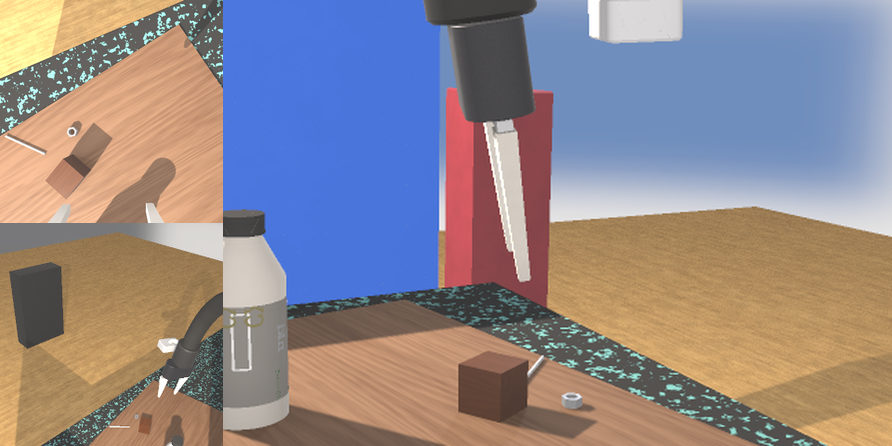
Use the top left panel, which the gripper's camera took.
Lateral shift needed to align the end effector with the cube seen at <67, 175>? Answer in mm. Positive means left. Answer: 56
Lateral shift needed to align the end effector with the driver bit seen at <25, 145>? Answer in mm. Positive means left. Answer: 129
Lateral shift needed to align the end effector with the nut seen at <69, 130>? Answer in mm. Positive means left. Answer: 64
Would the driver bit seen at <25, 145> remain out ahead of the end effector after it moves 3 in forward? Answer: Yep.
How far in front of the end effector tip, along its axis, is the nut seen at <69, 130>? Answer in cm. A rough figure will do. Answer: 13
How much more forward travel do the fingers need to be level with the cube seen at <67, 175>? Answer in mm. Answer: 88
